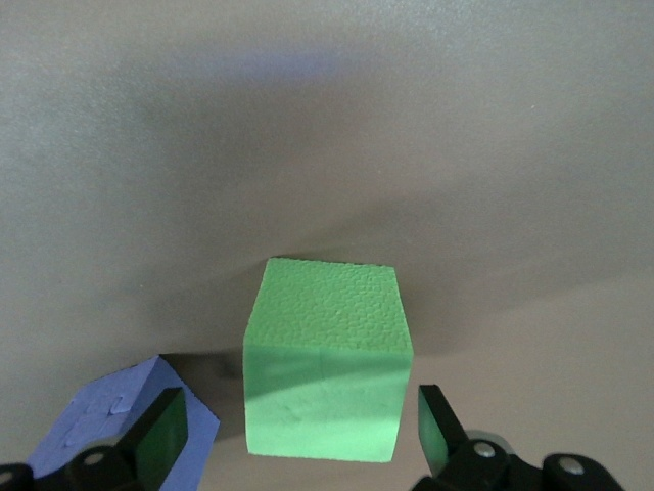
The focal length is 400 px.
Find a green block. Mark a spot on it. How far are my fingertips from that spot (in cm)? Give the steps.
Where the fingertips would meet: at (303, 391), depth ≈ 16.4 cm
Green block: at (328, 352), depth ≈ 13.7 cm
Forward = object depth - fingertip depth = 13.7 - 16.4 = -2.7 cm
Right of the fingertips ≈ 1.0 cm
Down from the fingertips ≈ -2.3 cm
Total distance = sqrt(forward^2 + right^2 + down^2) = sqrt((-2.7)^2 + 1.0^2 + (-2.3)^2) = 3.7 cm
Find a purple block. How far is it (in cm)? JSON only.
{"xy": [109, 403], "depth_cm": 19.8}
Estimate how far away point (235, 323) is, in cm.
20.6
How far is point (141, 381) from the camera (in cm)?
20.3
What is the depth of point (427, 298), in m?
0.197
